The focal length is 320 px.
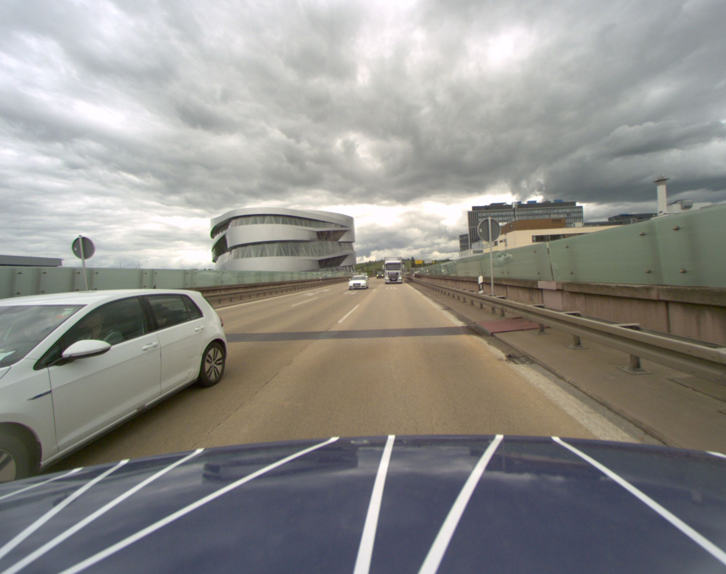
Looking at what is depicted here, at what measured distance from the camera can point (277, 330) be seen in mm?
10342

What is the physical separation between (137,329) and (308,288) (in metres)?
33.6

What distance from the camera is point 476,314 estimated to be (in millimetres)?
10584

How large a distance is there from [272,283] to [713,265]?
2900cm

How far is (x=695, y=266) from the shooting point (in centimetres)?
382

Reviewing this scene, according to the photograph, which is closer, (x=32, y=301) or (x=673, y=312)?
(x=673, y=312)

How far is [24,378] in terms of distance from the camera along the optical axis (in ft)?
9.15

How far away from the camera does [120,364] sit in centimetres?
327

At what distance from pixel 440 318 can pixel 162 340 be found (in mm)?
8199

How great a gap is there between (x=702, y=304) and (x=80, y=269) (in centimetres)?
1542

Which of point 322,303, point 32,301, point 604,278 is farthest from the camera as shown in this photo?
point 322,303

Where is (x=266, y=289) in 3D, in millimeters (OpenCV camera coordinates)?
(-7210, 141, 25357)

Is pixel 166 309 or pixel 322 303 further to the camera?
pixel 322 303

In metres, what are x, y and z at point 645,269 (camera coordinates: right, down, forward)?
(4.51, -0.28, 4.67)

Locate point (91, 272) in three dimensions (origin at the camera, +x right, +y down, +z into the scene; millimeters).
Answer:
(-9885, -554, 12775)

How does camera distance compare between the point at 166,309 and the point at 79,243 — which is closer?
the point at 166,309

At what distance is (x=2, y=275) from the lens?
10.1 metres

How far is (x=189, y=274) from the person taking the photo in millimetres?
18346

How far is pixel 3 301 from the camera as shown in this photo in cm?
1021

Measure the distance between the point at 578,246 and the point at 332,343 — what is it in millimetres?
5996

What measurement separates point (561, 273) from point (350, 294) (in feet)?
64.3

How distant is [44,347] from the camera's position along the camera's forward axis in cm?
381

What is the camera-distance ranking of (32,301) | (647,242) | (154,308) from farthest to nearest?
(32,301) > (647,242) > (154,308)
